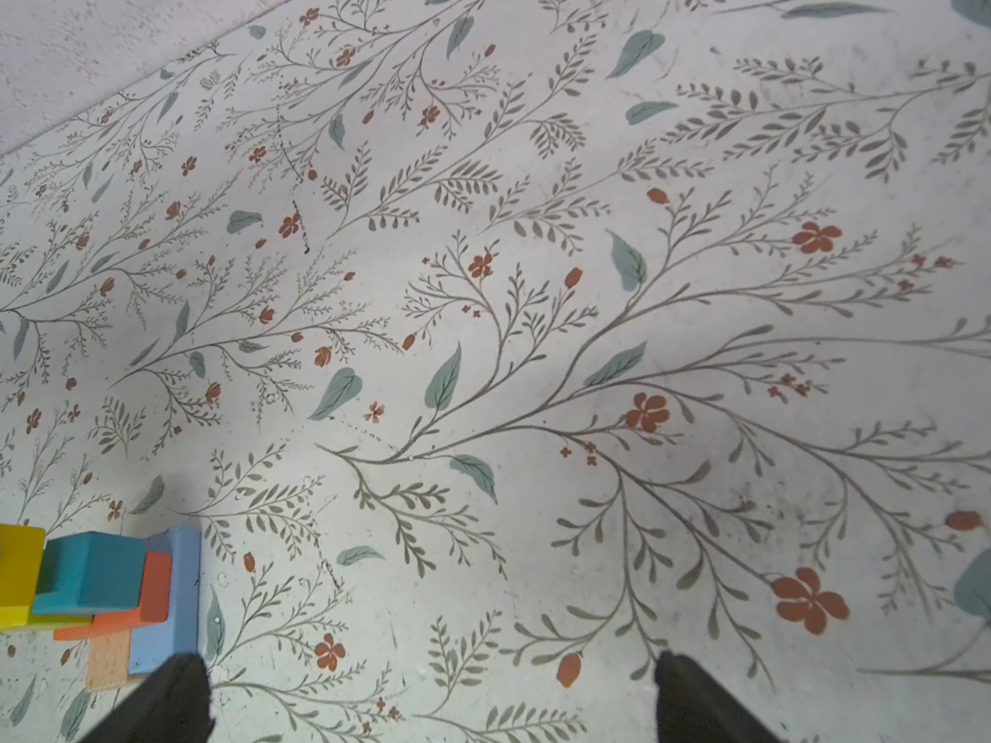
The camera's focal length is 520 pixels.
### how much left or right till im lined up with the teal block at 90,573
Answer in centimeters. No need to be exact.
Left 14 cm

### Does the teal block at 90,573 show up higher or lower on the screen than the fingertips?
Higher

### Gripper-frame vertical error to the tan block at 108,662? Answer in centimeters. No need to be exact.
Down 14 cm

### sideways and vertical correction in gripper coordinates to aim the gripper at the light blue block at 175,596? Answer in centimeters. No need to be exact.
Left 12 cm, then down 11 cm

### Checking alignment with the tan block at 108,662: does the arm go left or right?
Left

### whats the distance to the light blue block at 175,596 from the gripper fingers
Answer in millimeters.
204 mm

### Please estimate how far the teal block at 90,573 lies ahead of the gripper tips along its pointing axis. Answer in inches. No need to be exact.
4 in

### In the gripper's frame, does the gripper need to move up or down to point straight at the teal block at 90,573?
Down

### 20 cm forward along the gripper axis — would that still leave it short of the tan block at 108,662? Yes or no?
No

